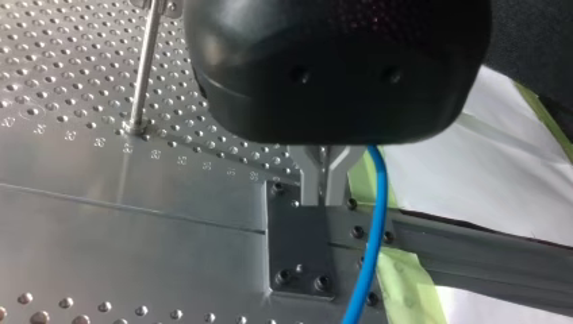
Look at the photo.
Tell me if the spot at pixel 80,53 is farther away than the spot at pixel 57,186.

yes

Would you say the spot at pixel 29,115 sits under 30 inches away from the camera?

yes

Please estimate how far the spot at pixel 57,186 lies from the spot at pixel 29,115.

2.7 inches

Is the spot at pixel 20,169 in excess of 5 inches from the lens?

yes

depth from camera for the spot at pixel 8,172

10.4 inches

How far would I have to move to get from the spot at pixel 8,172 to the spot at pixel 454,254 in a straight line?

14.5 inches

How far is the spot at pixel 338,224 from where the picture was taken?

13.6 inches

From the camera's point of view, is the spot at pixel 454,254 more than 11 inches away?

yes

